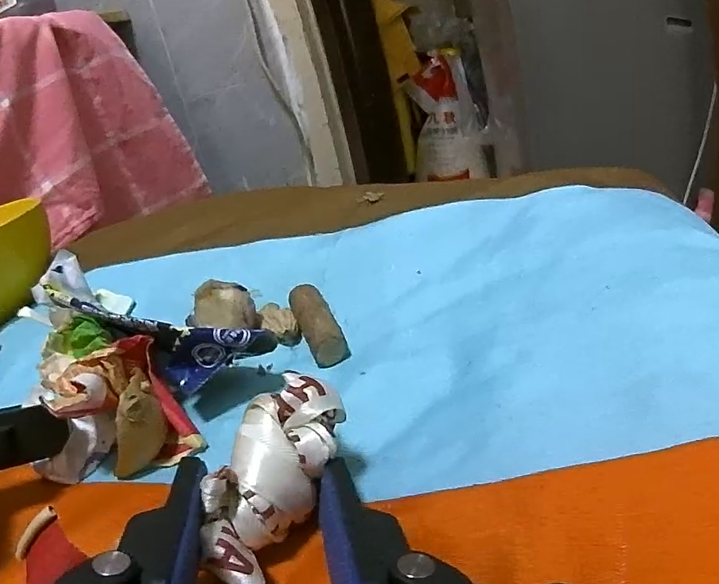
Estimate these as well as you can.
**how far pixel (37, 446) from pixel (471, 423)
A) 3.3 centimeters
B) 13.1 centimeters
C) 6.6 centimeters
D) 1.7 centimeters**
B

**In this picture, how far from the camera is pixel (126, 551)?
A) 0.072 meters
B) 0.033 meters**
A

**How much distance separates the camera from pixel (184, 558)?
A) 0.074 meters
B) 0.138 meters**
A

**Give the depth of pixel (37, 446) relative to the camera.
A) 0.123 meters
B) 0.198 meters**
A

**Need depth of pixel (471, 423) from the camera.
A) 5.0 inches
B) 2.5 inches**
A

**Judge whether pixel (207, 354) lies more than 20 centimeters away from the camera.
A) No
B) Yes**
A

